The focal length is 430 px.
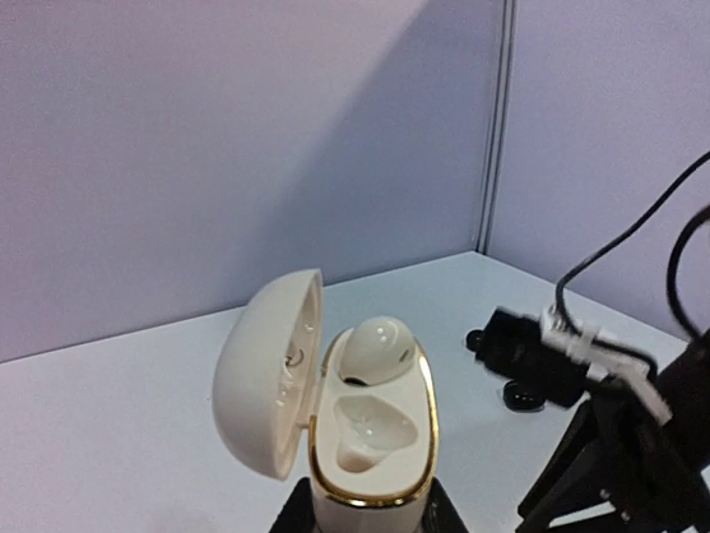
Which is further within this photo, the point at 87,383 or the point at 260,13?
the point at 260,13

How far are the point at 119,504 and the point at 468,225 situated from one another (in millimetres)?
940

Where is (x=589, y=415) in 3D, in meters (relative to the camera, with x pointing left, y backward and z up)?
(-0.125, -0.200, -0.079)

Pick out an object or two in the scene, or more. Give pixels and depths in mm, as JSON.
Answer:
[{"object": "empty socket", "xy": [367, 434], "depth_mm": 75}, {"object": "cream oval plastic charging case", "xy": [344, 482], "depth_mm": 66}]

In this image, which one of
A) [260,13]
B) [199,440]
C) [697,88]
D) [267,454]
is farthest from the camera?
[697,88]

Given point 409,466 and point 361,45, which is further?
point 361,45

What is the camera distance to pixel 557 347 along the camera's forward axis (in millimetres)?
170

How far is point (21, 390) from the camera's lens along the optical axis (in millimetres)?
434

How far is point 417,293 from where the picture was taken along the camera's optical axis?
0.800m

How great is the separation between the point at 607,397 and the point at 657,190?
0.751 meters

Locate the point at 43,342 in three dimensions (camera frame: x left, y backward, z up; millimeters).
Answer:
(453, -516, -108)

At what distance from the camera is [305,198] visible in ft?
2.389

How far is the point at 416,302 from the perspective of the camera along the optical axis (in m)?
0.771

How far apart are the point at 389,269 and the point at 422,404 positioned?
0.843 metres

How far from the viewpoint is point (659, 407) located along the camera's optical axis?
155mm

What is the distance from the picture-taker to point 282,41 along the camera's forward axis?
1.967 feet

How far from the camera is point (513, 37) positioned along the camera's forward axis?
893 millimetres

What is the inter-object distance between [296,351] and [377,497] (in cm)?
3.0
